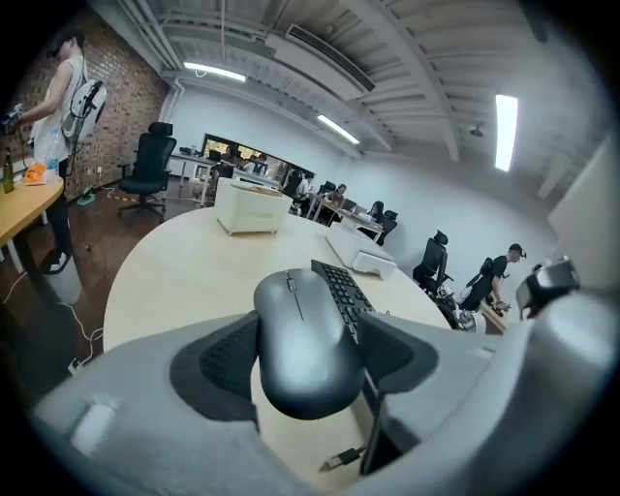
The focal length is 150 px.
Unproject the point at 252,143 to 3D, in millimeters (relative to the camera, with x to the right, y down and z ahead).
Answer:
(-1542, -2736, 3379)

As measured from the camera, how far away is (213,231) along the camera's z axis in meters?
0.356

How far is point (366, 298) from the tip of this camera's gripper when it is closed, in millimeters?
264

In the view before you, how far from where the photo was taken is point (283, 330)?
7.7 cm

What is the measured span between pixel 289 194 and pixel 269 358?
2.993m

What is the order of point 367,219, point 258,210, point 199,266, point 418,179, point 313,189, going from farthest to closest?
1. point 313,189
2. point 418,179
3. point 367,219
4. point 258,210
5. point 199,266

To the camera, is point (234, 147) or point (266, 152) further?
point (266, 152)

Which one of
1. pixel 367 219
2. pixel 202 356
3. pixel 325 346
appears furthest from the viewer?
pixel 367 219

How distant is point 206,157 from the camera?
8.928ft

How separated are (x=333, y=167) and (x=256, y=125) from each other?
274.7cm

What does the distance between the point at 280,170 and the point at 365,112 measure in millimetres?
2783

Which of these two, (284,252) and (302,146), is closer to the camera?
(284,252)

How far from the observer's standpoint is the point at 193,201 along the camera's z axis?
2.321 m

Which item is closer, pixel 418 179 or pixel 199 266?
pixel 199 266

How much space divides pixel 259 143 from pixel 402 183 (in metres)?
3.834

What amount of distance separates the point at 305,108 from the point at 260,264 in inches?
177.25

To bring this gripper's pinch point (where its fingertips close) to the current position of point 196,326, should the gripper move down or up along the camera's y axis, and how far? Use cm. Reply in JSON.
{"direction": "up", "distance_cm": 1.7}

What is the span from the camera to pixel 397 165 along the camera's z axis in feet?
10.037

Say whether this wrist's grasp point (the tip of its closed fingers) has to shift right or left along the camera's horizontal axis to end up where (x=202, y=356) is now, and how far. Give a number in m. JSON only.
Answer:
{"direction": "left", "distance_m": 0.046}

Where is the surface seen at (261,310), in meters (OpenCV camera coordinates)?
(-0.033, 0.045, 0.092)

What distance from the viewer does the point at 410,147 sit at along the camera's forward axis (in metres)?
2.756

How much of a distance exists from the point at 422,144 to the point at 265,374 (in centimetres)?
430.4

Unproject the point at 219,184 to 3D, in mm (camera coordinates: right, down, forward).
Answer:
(-249, -166, 353)

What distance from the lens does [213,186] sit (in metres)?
2.895

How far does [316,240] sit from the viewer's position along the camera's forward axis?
1.983ft

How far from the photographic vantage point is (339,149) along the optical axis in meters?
4.367

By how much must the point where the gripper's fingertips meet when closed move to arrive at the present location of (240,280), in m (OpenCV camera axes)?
(-0.135, 0.014, 0.144)
